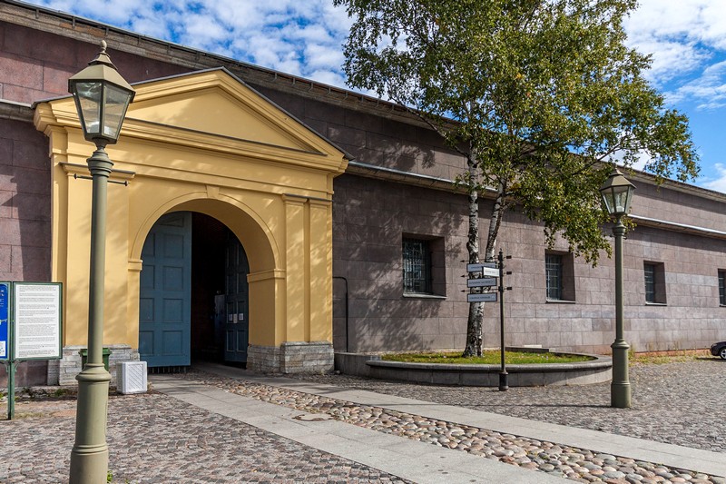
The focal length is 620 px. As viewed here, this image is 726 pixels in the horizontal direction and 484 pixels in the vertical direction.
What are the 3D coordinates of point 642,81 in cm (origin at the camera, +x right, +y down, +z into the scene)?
(674, -387, 1502)

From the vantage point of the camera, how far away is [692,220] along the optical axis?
2680cm

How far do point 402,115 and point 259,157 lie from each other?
4763mm

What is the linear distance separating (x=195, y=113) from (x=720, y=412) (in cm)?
1140

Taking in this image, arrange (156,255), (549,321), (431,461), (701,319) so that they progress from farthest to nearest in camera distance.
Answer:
(701,319), (549,321), (156,255), (431,461)

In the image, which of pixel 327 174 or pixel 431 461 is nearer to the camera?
pixel 431 461

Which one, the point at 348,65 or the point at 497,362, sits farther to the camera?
the point at 348,65

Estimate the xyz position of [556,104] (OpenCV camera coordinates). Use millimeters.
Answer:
(4128, -2920, 13289)

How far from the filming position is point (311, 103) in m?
15.8

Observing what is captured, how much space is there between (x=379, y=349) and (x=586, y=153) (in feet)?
23.1

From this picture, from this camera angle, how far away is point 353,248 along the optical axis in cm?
1592

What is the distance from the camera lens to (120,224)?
1235 cm

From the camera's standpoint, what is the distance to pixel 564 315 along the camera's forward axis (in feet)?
68.0

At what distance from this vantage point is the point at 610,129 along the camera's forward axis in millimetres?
14266

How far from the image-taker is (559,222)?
13445mm

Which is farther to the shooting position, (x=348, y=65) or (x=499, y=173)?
(x=348, y=65)

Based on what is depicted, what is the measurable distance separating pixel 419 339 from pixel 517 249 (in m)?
5.00

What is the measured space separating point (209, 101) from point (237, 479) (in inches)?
386

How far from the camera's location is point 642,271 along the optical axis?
79.4ft

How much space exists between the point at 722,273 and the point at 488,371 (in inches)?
844

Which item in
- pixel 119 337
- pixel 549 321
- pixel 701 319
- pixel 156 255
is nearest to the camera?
pixel 119 337

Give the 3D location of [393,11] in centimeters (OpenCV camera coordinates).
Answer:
(73, -557, 1507)

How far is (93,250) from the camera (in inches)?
211
